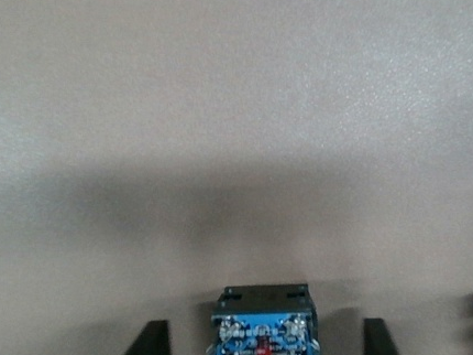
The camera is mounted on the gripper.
the blue-bodied button seen at [264, 348] distance from fingertips - 33 millimetres
